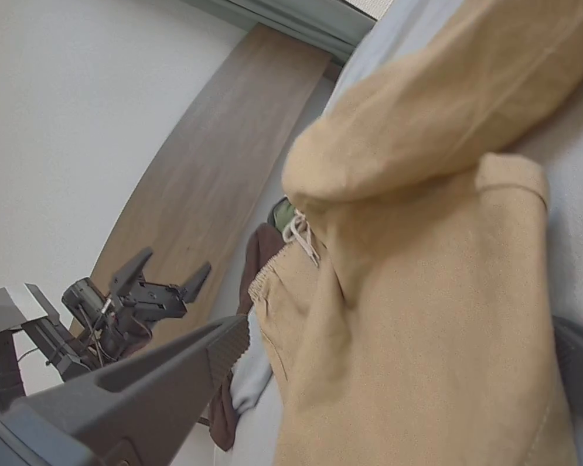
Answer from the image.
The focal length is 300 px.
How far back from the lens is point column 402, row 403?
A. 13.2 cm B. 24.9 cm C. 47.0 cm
A
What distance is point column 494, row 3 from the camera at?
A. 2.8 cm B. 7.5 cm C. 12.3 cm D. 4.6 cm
B
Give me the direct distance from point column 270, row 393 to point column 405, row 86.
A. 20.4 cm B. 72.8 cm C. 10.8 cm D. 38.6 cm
D
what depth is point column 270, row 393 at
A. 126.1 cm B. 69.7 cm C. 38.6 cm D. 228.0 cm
C
